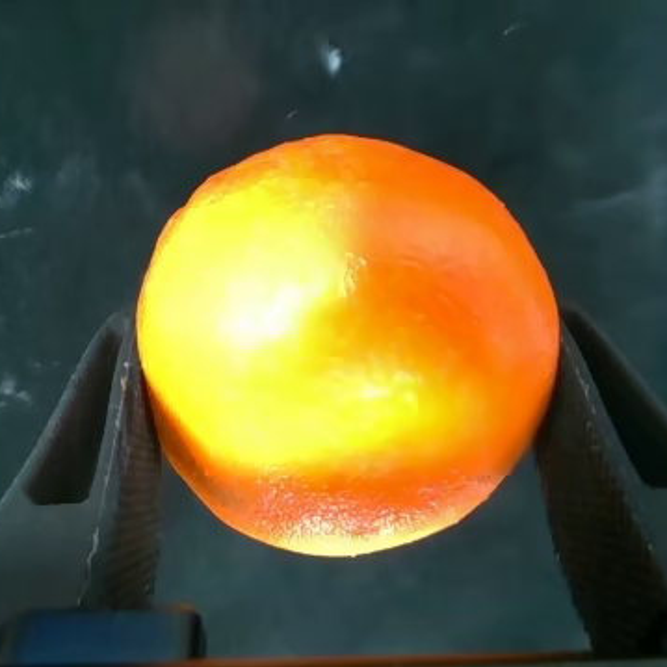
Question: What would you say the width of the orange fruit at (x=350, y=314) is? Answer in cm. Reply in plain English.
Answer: A grasp on the orange fruit at (x=350, y=314) requires a jaw opening of about 6.7 centimeters.

